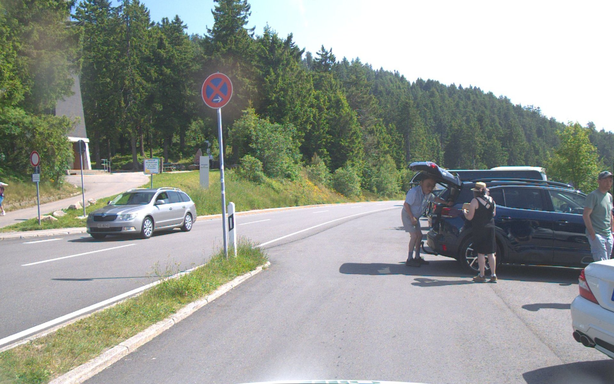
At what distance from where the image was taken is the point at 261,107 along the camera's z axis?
61.2 m

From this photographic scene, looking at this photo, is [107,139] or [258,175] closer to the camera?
[258,175]

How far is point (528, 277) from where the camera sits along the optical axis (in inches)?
357

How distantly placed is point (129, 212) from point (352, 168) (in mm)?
62698

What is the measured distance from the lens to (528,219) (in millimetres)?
9074

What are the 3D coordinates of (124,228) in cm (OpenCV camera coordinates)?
(-559, 113, 1540)

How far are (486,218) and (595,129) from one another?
17.8 meters

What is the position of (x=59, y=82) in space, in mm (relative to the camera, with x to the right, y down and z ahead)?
(-13708, -5492, 27984)

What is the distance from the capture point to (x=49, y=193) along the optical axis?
2907cm

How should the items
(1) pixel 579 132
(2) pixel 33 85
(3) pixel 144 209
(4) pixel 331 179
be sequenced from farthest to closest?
(4) pixel 331 179, (2) pixel 33 85, (1) pixel 579 132, (3) pixel 144 209

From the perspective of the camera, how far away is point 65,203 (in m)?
28.1

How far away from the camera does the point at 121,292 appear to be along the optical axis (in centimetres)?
734

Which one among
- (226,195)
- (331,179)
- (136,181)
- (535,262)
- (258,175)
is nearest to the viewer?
(535,262)

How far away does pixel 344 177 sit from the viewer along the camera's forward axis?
71651 mm

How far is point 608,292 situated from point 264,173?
46.0 meters

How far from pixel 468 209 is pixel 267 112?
175 feet

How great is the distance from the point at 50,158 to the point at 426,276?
2722 centimetres

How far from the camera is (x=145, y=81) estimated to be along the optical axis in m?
64.0

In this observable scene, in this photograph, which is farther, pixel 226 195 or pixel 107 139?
pixel 107 139

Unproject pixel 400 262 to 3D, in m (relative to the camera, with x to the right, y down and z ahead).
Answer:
(1.80, 1.43, 10.52)

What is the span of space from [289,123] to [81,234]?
44.8 metres

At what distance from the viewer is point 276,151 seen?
172 feet

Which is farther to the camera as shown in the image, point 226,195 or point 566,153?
point 226,195
